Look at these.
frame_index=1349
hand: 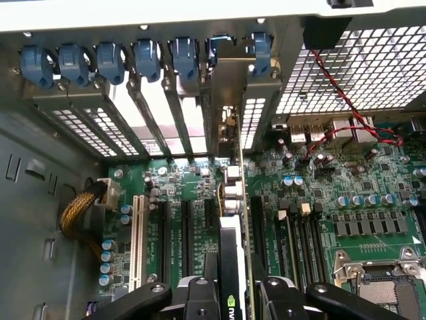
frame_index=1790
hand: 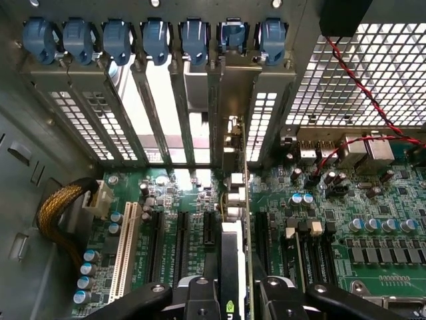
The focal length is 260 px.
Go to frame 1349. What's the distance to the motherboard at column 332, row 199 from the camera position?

233 mm

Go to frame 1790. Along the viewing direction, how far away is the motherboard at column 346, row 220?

209 mm

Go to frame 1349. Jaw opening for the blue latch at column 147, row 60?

12 mm

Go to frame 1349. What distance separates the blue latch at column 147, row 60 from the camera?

138 mm

